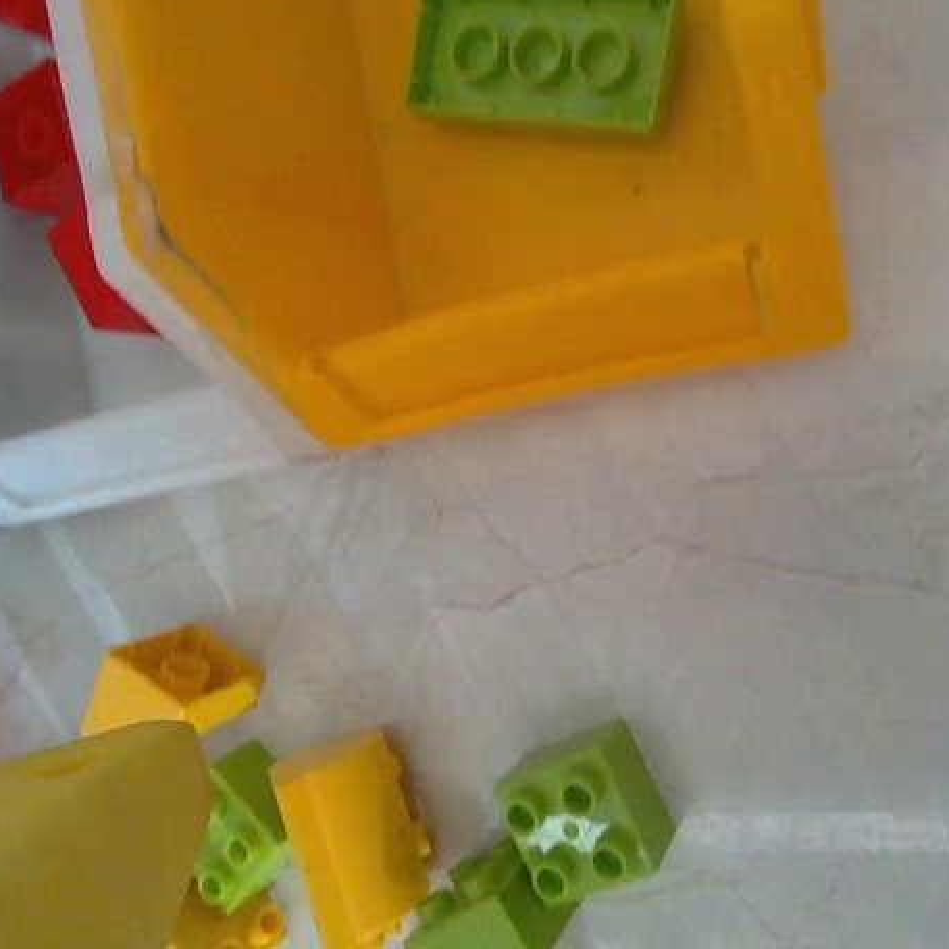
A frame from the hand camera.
Q1. Suppose a hand passes sideways just in front of the lens, blocking the green brick at [525, 53] later than the yellow lego at [354, 833]. From which side, left or right, did it enter?
A1. left

Q2. Would pulling the green brick at [525, 53] toward the yellow lego at [354, 833] mean dragging it to the right in the image?
A2. no

Q3. Reading the image from its top edge downward, does the green brick at [525, 53] come before the large green lego at [244, 856]?
A3. yes

